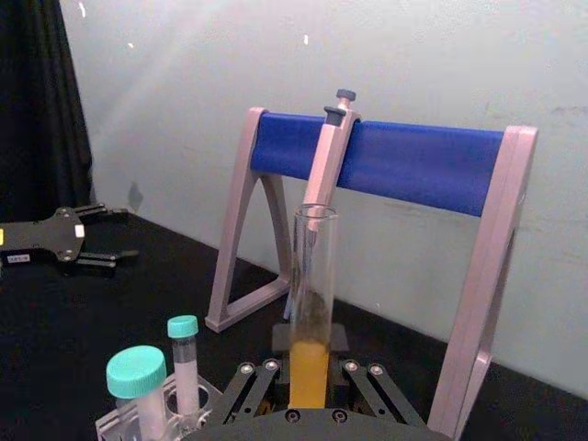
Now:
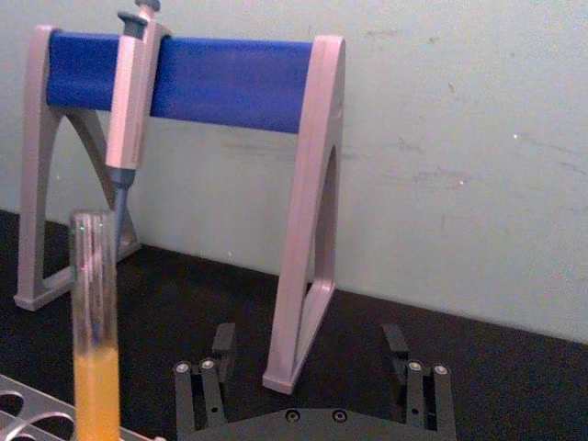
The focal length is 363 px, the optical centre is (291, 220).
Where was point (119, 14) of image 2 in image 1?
[325, 108]
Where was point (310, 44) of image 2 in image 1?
[500, 133]
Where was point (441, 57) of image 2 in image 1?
out of view
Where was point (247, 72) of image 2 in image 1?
[431, 155]
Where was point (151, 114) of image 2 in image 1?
[337, 185]
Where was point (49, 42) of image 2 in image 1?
[258, 121]
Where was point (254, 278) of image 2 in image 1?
[402, 334]
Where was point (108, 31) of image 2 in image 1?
[294, 103]
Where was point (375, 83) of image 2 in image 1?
[558, 158]
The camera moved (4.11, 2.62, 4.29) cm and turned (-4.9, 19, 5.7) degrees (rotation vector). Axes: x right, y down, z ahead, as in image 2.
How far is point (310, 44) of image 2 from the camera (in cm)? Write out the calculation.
In image 1: (500, 133)
Lens distortion: small
Corrected for the turn = (500, 133) rotated by (4.9, -19, -5.7) degrees = (354, 98)
Parallax in y = 98 - 44 = 54 px
Pixels from centre = 98 - 220 = -122 px
Depth = (focal length * move down - pixels from centre * move ahead) / parallax = (363 * 2.62 - (-122) * 4.29) / 54 = (951.06 - (-523.38)) / 54 = 1474.44 / 54 = 27.3 cm
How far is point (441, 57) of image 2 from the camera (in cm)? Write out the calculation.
In image 1: out of view, so can't triangulate
Depth by eye: about 33.9 cm
